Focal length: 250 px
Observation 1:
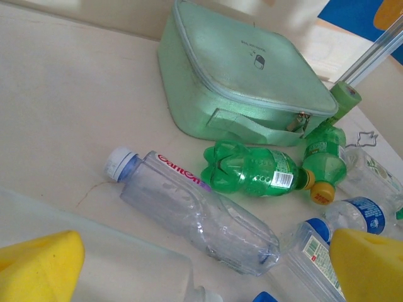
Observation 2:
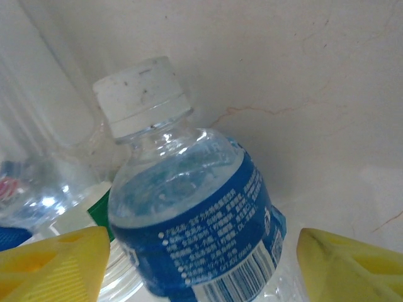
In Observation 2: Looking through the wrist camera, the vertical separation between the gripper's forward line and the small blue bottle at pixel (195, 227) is 18 millimetres up.
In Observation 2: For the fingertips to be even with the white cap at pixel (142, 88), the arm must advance 11 millimetres.
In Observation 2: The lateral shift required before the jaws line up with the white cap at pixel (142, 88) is 20 millimetres to the left.
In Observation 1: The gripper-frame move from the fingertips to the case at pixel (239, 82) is 43 millimetres to the right, 16 millimetres up and 242 millimetres forward.
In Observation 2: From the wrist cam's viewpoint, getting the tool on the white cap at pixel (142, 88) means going up.
